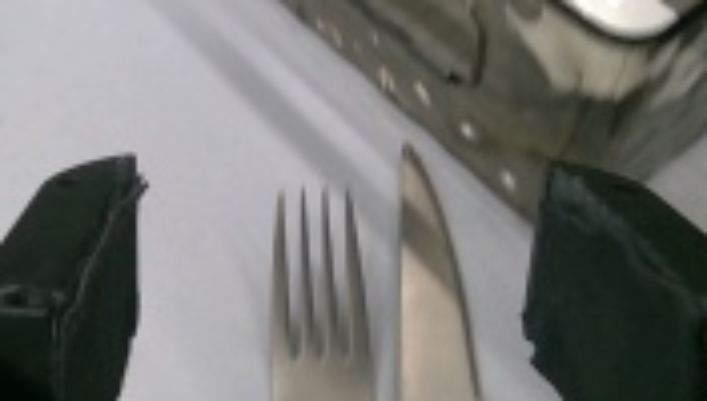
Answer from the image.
Could you estimate how far the spot at pixel (423, 270) is from the camera? 0.223m.
Could you estimate how far the spot at pixel (319, 278) is from the camera? 0.223m.
Could you estimate how far the spot at pixel (54, 350) is from the camera? 0.067m.
Could you estimate how far the spot at pixel (628, 350) is from the camera? 0.083m.
